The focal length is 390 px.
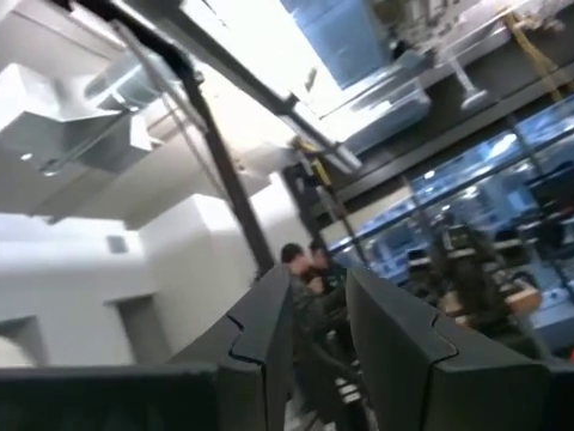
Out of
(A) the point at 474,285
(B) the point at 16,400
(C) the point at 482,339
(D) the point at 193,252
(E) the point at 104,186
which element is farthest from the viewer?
(D) the point at 193,252

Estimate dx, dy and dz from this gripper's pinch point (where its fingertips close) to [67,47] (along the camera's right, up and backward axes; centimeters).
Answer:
(-136.6, 105.6, -228.9)

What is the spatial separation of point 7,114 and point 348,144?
3.245 m

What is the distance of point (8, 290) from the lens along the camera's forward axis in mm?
3345

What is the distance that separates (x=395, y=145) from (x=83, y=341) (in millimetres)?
3927

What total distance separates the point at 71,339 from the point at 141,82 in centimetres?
257.6

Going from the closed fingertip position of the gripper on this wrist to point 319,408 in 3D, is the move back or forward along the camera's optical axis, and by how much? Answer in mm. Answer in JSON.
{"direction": "forward", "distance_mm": 690}

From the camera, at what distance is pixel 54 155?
8.978ft

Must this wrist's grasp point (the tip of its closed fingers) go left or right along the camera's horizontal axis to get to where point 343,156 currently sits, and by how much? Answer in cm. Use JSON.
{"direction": "right", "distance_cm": 56.1}

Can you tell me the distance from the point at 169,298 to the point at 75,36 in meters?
3.065

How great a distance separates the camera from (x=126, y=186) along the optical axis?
13.311ft

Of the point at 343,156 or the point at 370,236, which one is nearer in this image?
the point at 343,156

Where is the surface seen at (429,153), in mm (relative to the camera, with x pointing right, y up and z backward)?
(1640, 705, -4431)

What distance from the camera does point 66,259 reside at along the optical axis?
3941 mm

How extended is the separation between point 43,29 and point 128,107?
637 millimetres

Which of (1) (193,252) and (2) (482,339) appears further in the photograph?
(1) (193,252)

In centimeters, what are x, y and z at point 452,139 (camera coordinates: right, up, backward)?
(187.3, 85.7, -435.8)

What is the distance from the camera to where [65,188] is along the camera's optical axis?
3.589 m

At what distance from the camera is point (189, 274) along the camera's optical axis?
4551mm

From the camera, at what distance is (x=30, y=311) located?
3433 millimetres

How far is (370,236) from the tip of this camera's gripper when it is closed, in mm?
4608

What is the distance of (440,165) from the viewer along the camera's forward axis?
4.400 meters

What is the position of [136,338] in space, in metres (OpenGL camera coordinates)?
(-1.684, -1.378, -4.377)

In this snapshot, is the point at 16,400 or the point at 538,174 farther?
the point at 538,174

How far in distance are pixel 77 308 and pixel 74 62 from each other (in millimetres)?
2419

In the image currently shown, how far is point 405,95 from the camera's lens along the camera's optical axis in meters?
4.153

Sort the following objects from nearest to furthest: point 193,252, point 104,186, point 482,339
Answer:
1. point 482,339
2. point 104,186
3. point 193,252
